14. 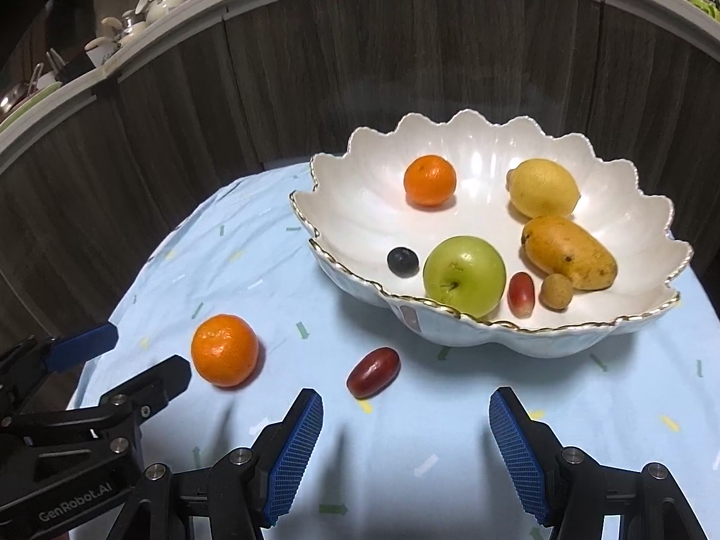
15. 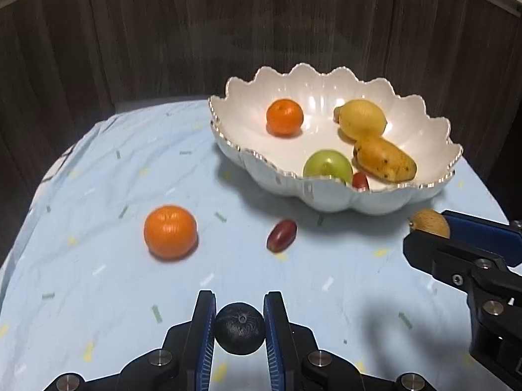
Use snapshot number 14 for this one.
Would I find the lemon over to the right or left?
Right.
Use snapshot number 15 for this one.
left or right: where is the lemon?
Right.
